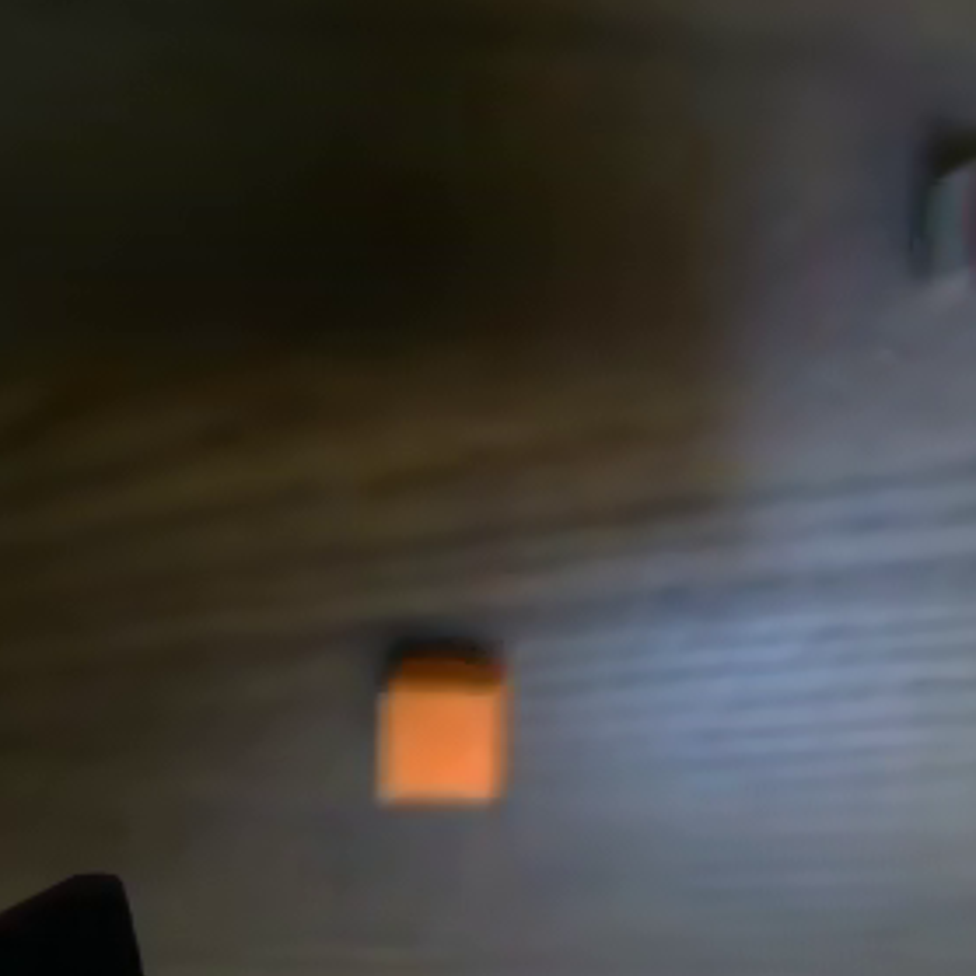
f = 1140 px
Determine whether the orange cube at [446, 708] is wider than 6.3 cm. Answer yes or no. no
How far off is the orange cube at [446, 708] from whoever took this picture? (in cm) roughly 26.0 cm
